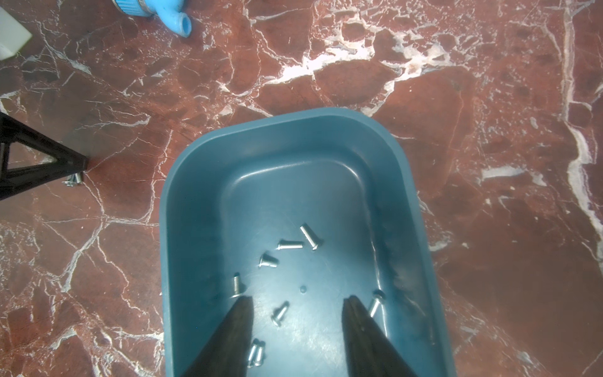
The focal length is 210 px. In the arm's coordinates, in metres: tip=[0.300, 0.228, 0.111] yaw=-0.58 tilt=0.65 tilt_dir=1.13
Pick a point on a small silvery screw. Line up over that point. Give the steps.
Small silvery screw: at (279, 313)
Where the gripper would land: (308, 268)
Offset right in the image: about -0.026 m
Offset up in the image: about -0.036 m
Image right, in the arm's axes = (cos(yaw), sin(yaw)) = (cos(-0.58), sin(-0.58)) = (0.836, -0.548)
Image up, in the arm's axes = (-sin(yaw), cos(yaw)) = (0.548, 0.836)
Move = offset right * image right + offset up * image up = -0.026 * (0.836, -0.548) + (-0.036) * (0.548, 0.836) = (-0.041, -0.016) m
Target = tip + move = (0.300, 0.228) + (-0.041, -0.016) = (0.259, 0.212) m
Length of the move = sqrt((-0.041)^2 + (-0.016)^2) = 0.044 m
Lined up before the move (within 0.02 m)? 0.044 >= 0.02, so no
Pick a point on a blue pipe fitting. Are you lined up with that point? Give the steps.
Blue pipe fitting: at (176, 16)
Where the gripper would land: (308, 268)
Offset right in the image: about -0.136 m
Offset up in the image: about 0.234 m
Image right, in the arm's axes = (cos(yaw), sin(yaw)) = (cos(-0.58), sin(-0.58)) = (0.836, -0.548)
Image up, in the arm's axes = (-sin(yaw), cos(yaw)) = (0.548, 0.836)
Move = offset right * image right + offset up * image up = -0.136 * (0.836, -0.548) + 0.234 * (0.548, 0.836) = (0.015, 0.270) m
Target = tip + move = (0.300, 0.228) + (0.015, 0.270) = (0.315, 0.498) m
Length of the move = sqrt(0.015^2 + 0.270^2) = 0.270 m
Lined up (within 0.02 m)? 0.270 >= 0.02, so no
